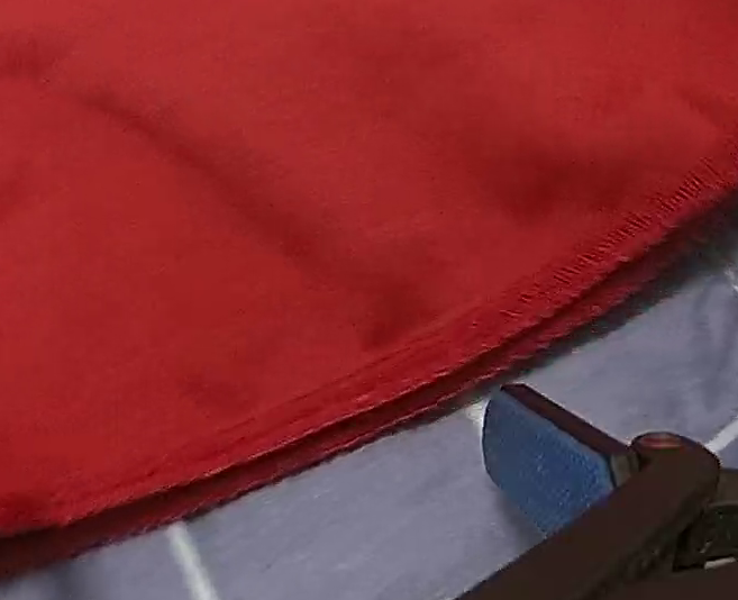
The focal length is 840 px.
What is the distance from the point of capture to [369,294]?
0.564 ft

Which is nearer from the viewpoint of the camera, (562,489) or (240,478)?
(562,489)

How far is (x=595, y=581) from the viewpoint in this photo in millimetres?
75

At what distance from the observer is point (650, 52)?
181mm

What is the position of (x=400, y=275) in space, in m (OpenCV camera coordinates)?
(0.006, -0.005, 0.172)

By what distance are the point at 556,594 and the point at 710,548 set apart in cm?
3.5

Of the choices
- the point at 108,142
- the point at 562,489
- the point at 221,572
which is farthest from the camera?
the point at 108,142

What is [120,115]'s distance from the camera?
0.635 feet

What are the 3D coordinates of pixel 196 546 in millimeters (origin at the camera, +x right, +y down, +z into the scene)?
(-33, 50, 159)

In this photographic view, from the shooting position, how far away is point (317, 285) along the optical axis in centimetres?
17.5

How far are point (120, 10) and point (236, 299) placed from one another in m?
0.092

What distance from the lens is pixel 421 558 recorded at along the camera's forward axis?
15.4 cm

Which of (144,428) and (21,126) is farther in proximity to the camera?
(21,126)

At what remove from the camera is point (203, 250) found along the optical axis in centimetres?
18.0

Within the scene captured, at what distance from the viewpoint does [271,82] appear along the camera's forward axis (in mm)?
192

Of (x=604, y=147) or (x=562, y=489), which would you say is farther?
(x=604, y=147)

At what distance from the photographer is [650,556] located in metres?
0.082

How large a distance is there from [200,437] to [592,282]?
0.084 meters

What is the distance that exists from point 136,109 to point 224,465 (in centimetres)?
9.0

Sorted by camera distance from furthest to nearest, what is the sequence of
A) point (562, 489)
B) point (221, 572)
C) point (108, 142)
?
point (108, 142) → point (221, 572) → point (562, 489)

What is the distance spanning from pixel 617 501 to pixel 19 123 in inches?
6.86

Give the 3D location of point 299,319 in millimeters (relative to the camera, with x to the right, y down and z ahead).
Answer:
(-14, 4, 172)

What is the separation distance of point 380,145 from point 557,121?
0.130 feet
